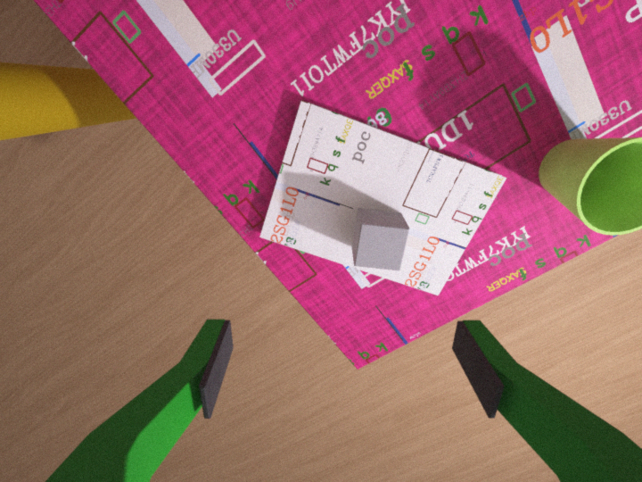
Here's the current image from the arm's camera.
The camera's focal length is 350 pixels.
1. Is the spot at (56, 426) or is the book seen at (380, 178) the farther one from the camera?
the spot at (56, 426)
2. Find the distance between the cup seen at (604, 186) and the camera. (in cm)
37.0 centimeters
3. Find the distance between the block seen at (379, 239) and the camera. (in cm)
36.1 centimeters
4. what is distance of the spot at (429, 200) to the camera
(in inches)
15.5 inches
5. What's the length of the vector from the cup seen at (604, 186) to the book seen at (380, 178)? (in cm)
23.8 centimeters
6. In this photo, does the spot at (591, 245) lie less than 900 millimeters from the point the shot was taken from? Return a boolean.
true
